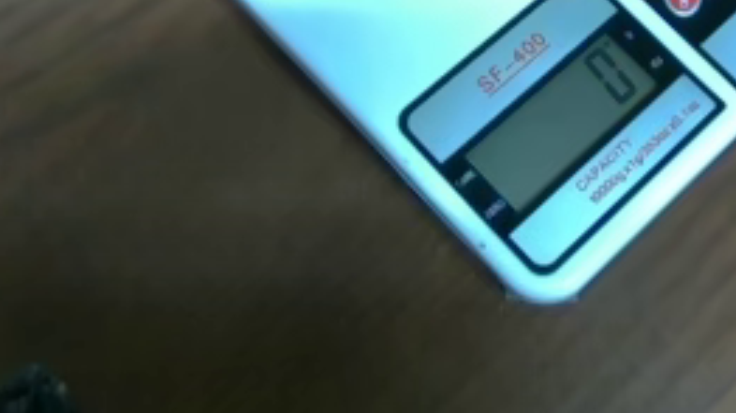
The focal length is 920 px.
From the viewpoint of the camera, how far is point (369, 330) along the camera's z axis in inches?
9.34

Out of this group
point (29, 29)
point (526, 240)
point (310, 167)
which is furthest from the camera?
point (29, 29)

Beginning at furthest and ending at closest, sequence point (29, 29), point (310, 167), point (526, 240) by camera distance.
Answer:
1. point (29, 29)
2. point (310, 167)
3. point (526, 240)

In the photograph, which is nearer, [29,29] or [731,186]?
[731,186]

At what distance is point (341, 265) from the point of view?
0.801 ft

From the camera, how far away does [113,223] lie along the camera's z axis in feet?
0.85

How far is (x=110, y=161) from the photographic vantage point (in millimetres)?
265

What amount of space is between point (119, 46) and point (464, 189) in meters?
0.12

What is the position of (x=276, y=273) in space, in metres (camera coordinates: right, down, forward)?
(-0.022, 0.017, 0.246)

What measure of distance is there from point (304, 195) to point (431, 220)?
1.38 inches

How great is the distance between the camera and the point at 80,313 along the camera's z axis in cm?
25.1

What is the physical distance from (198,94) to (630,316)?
0.441ft

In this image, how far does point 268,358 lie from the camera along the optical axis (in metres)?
0.24

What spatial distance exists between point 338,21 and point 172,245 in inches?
2.88

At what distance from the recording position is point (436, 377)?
0.23 meters

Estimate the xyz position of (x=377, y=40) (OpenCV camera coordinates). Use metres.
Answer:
(0.003, -0.043, 0.240)

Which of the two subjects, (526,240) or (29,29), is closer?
(526,240)

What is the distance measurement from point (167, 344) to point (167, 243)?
2.7 centimetres

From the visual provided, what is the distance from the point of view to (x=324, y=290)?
0.797ft

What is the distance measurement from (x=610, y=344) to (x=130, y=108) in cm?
14.7

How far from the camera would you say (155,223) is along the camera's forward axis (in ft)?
0.84

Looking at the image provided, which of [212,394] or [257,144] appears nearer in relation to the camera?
[212,394]

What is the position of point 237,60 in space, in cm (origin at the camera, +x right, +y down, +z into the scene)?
(-3.7, -4.2, 26.9)
